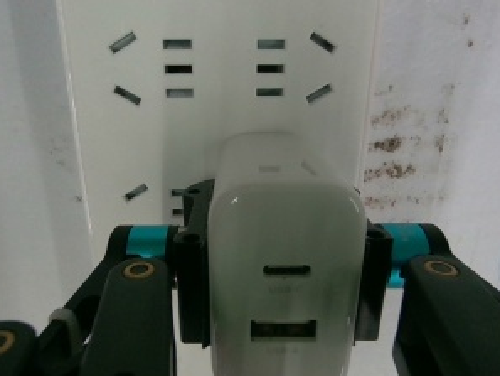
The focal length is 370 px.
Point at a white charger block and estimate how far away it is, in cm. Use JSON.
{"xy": [287, 213], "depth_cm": 6.6}
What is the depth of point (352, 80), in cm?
10.3
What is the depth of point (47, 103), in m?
0.128
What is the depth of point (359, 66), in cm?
10.2
